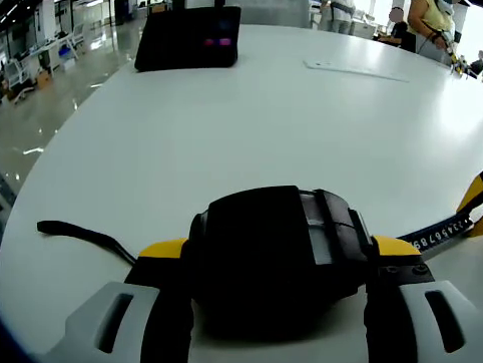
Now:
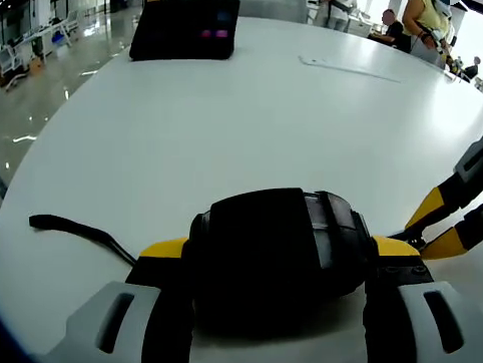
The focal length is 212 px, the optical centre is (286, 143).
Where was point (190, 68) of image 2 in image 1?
[195, 77]
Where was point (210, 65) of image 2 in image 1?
[214, 73]
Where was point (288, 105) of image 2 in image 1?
[292, 109]
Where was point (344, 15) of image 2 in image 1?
[347, 17]
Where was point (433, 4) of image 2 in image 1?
[436, 4]
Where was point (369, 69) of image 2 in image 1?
[375, 71]
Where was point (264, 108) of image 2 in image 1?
[268, 113]
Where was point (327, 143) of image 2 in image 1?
[332, 146]
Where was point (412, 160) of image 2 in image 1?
[420, 160]
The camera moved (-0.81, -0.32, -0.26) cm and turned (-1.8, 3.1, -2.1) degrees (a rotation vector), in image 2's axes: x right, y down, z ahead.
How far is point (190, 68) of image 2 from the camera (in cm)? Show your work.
In image 1: (195, 77)
Lens distortion: too large to triangulate
Depth ≈ 33.8 cm
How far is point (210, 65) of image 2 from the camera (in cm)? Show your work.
In image 1: (214, 73)
Lens distortion: too large to triangulate
Depth ≈ 35.8 cm
